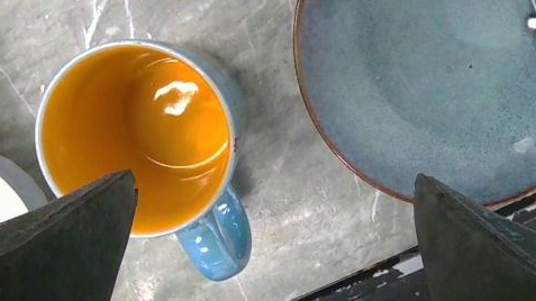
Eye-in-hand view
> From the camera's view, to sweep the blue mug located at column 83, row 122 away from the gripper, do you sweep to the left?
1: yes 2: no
1
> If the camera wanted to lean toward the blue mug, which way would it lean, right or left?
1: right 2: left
2
